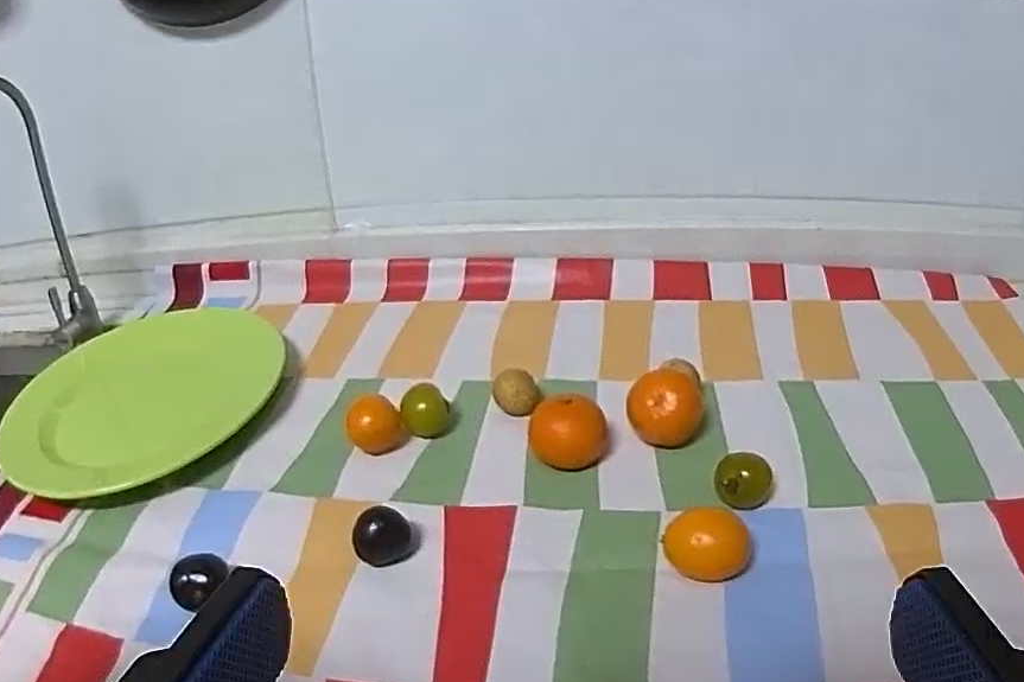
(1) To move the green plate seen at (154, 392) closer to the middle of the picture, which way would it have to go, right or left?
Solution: right
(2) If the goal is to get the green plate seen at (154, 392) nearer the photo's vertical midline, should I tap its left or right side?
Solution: left
